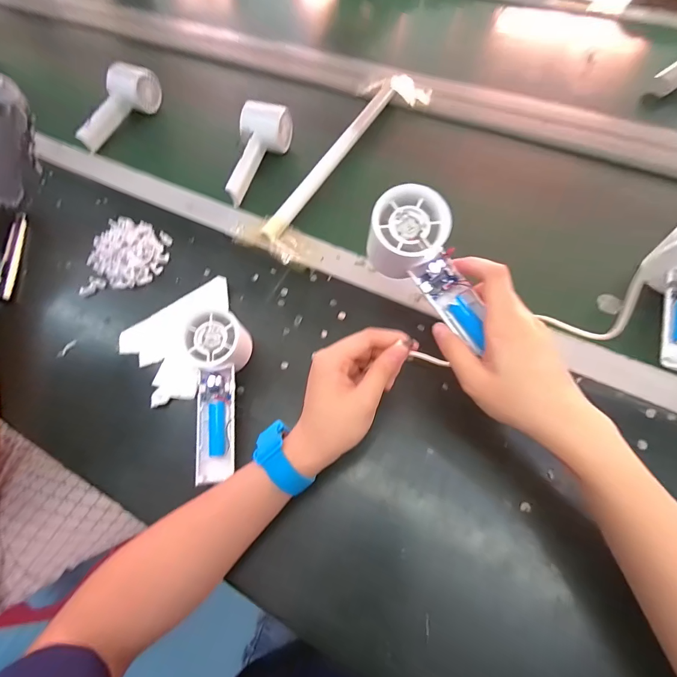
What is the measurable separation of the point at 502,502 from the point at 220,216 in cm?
45.3

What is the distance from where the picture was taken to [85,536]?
0.501 metres

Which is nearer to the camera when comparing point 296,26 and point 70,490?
point 70,490

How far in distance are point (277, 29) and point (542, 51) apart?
1009 millimetres

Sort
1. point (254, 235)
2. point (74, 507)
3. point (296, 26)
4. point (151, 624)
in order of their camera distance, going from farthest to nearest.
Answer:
point (296, 26), point (74, 507), point (254, 235), point (151, 624)

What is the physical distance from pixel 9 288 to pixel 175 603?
418 millimetres

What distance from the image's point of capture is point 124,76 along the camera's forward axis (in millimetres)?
552

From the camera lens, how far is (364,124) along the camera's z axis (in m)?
0.518

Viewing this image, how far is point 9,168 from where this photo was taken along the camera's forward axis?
40.8 centimetres

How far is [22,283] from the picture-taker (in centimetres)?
45.1

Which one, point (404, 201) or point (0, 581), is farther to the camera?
point (0, 581)

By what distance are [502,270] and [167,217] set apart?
0.412 m

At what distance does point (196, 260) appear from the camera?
441 millimetres

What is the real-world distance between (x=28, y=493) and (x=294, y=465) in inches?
18.33

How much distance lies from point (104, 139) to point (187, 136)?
0.681 ft

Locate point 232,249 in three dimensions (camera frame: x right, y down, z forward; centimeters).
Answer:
(-13.0, -11.0, 44.3)

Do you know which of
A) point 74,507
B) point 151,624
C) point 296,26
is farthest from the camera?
point 296,26

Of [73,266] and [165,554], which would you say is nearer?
[165,554]

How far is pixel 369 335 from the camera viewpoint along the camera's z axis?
283 mm

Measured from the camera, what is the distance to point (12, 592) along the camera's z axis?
491mm

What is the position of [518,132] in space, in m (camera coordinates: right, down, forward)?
(0.277, -0.317, 0.552)

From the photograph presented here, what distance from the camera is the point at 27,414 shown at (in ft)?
1.274

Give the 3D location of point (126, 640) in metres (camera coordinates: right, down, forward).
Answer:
(-0.152, 0.217, 0.258)
